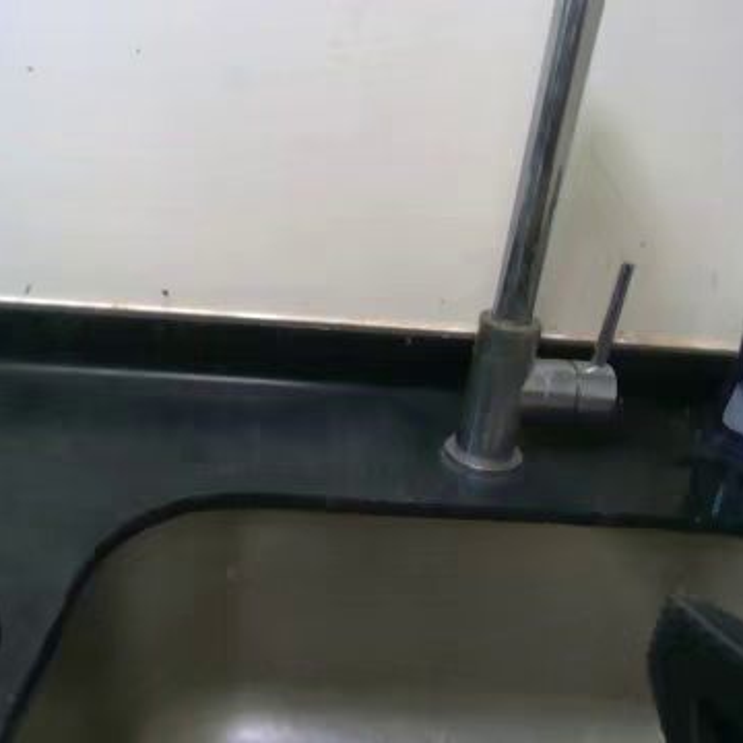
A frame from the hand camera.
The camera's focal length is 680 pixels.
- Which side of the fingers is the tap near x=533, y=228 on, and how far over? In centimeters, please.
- It's 10.7 cm to the right.
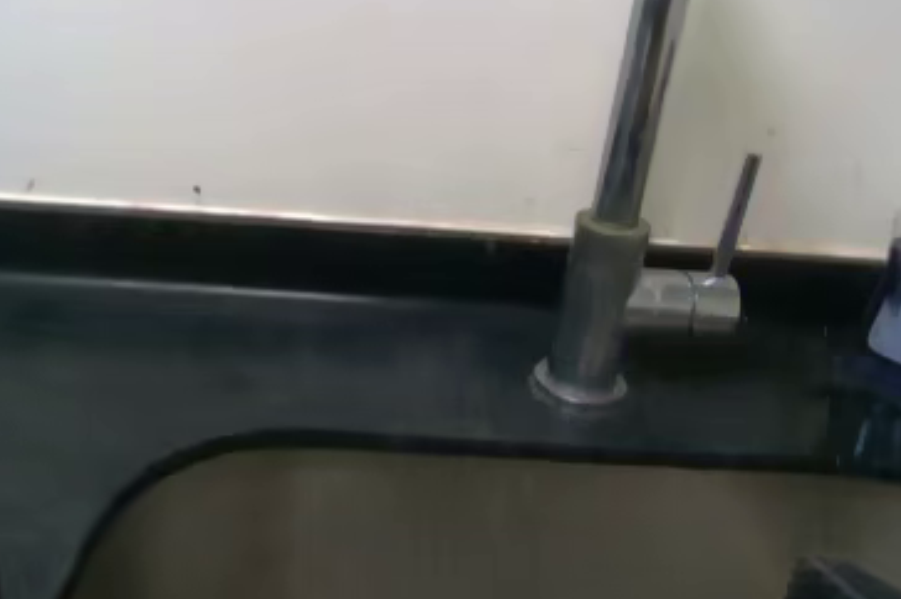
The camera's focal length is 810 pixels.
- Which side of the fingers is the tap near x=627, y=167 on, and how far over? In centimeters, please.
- It's 10.5 cm to the right.
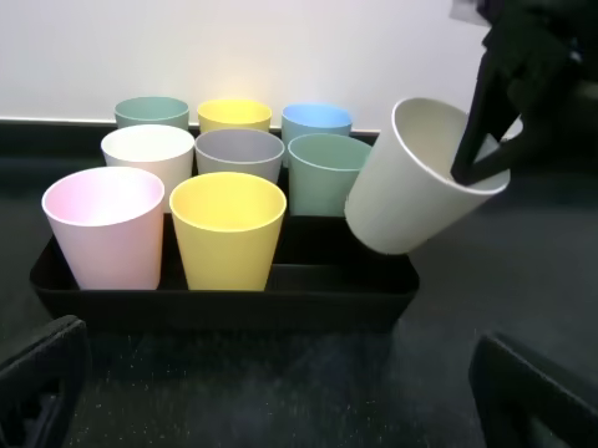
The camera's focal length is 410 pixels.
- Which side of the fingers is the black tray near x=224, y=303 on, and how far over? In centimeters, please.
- It's 3.2 cm to the left.
